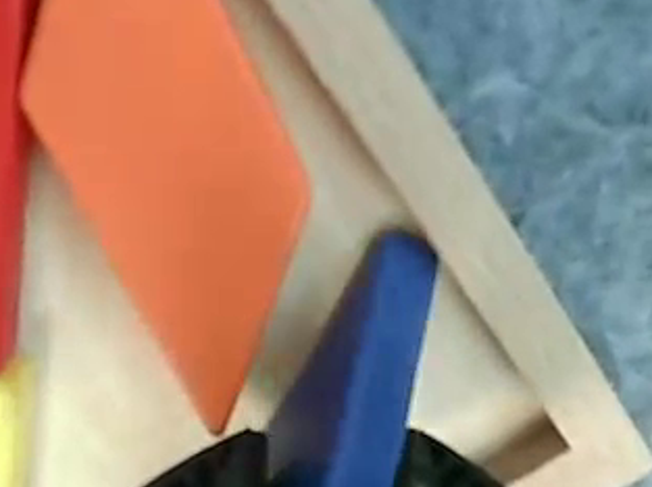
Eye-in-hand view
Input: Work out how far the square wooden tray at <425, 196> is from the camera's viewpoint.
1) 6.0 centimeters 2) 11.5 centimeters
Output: 2
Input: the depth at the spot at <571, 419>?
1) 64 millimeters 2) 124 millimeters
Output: 2
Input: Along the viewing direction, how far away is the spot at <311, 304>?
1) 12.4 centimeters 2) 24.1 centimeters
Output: 1
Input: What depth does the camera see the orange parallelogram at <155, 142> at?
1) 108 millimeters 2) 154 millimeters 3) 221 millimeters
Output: 1
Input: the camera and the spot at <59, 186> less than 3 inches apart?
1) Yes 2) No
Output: 2
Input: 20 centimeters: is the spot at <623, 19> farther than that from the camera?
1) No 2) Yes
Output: 1
